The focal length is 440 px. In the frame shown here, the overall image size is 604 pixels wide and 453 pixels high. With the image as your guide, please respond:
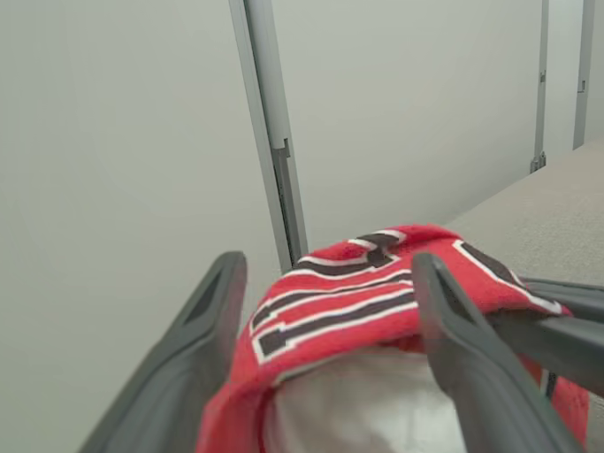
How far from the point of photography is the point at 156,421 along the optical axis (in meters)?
0.068

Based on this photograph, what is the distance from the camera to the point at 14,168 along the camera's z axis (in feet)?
1.757

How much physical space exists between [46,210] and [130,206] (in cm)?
10.2

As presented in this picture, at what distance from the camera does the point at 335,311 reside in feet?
0.401

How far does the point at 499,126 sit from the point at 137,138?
1.067 m

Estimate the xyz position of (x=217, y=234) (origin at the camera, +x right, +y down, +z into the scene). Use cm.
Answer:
(-13.7, 1.3, 72.7)

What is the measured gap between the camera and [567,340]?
0.429 ft

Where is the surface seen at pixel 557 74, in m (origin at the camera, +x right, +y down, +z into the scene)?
(0.854, -0.509, 1.363)

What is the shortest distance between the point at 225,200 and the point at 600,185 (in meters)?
0.630

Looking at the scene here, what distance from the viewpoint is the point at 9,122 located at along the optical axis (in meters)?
0.523

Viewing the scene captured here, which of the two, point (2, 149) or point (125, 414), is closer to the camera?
point (125, 414)

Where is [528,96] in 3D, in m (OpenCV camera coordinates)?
(0.744, -0.426, 1.351)

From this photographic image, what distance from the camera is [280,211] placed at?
31.70 inches

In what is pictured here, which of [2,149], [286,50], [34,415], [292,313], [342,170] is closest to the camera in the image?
[292,313]

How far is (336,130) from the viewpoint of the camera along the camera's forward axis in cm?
84.9

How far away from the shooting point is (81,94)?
0.564m

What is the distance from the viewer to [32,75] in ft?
1.732

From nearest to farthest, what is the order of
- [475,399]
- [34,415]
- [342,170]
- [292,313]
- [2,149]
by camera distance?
[475,399] < [292,313] < [2,149] < [34,415] < [342,170]

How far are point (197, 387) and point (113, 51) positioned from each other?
1.979 ft

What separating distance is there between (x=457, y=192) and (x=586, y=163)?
40.2cm

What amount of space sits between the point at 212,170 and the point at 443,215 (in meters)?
0.685

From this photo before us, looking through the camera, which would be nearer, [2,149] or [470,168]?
[2,149]

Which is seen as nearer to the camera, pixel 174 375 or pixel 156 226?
pixel 174 375
